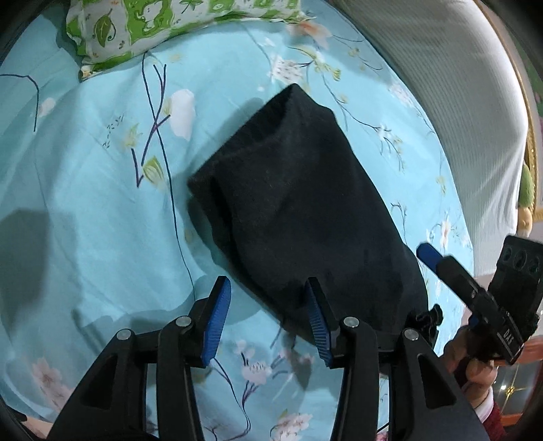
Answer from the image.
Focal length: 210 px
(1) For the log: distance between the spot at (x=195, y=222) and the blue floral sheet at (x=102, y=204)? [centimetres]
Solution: approx 7.0 centimeters
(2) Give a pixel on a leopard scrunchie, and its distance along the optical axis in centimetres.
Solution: I don't see any leopard scrunchie in this image.
